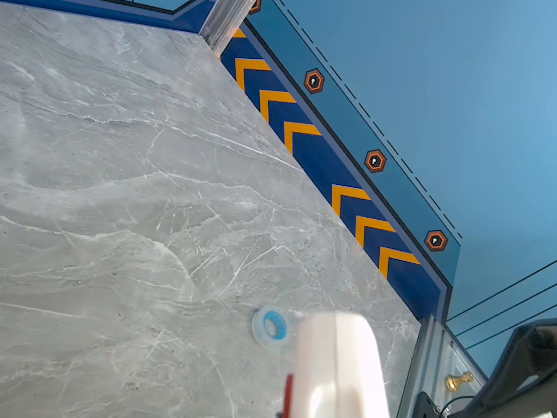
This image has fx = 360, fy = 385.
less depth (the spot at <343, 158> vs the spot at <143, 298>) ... the spot at <143, 298>
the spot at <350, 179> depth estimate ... 76.2 cm
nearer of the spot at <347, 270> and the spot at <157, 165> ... the spot at <157, 165>
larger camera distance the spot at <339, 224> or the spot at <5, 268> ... the spot at <339, 224>
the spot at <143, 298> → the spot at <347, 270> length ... 36.3 cm
